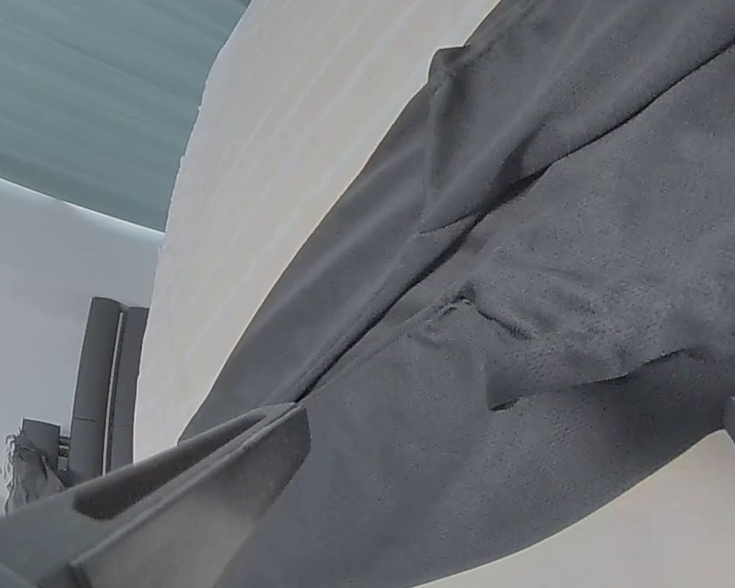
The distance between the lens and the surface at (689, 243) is 10.0 cm.
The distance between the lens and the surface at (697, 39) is 9.8 cm.
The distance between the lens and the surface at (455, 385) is 18.2 cm.
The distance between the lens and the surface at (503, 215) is 17.3 cm.
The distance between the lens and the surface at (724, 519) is 9.5 cm.
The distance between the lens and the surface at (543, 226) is 14.6 cm.
